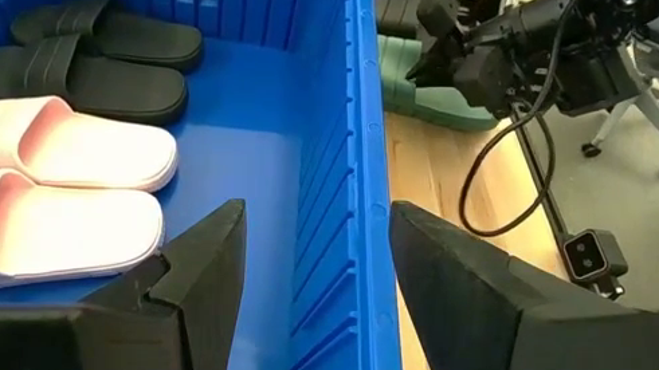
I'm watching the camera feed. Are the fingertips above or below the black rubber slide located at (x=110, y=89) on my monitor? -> below
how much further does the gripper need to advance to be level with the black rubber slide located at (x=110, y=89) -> 38.6cm
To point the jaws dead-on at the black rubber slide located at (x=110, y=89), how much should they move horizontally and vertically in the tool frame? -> left by 20.4cm, down by 5.6cm
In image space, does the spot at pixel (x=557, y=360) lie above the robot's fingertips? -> no
